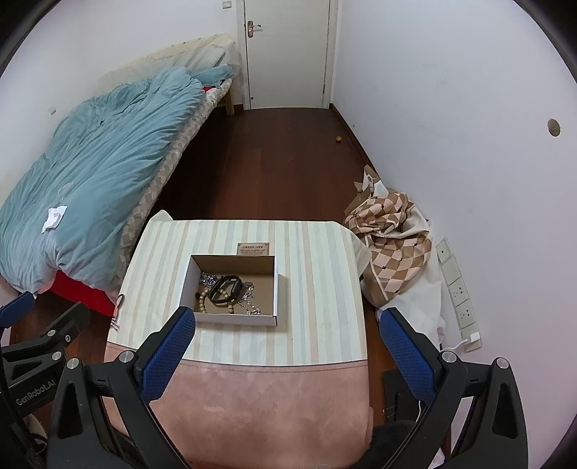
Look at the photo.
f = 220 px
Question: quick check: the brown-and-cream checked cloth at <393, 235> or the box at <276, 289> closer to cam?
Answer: The box, I think.

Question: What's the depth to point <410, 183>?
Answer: Close to 93.3 centimetres.

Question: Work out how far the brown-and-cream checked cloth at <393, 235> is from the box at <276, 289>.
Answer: roughly 61.7 centimetres

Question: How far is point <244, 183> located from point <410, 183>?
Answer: Around 96.3 centimetres.

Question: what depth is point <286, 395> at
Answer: Looks like 33.4 centimetres.

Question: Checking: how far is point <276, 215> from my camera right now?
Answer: 119.1 centimetres.

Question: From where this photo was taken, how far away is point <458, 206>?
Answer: About 61.3 centimetres.

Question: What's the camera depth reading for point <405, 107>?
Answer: 81.9 centimetres.

